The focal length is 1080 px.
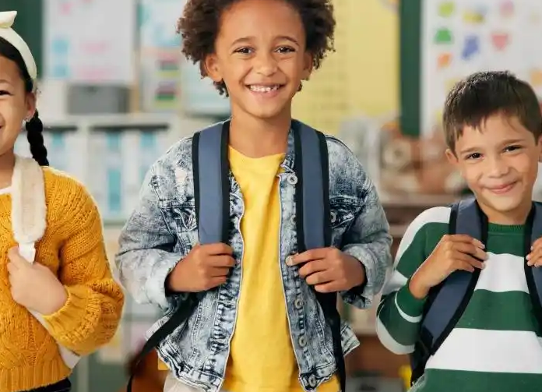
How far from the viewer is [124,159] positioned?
4493 millimetres

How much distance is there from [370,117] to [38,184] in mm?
3537

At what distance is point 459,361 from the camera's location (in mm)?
1653

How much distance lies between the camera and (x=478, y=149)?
1689mm

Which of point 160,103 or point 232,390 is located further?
point 160,103

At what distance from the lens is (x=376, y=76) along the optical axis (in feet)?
16.6

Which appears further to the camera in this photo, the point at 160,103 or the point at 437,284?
the point at 160,103

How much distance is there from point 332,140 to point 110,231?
9.43ft

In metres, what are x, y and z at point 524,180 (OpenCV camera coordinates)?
(0.39, -0.02, 1.68)

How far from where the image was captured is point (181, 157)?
5.59 feet

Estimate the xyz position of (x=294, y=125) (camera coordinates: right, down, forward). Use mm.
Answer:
(38, -113, 1724)

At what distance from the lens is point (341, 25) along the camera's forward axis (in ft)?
16.7

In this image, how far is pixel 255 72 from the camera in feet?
5.37

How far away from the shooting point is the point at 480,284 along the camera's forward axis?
1.67 meters

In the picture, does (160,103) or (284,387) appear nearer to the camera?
(284,387)

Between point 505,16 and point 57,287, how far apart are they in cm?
378

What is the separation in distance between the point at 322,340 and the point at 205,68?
48 cm

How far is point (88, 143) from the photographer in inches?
177

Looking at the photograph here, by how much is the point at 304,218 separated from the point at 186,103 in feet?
12.1

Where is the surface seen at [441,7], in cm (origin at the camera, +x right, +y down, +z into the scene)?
(79, -87, 501)

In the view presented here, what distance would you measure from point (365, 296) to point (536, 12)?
3539 millimetres
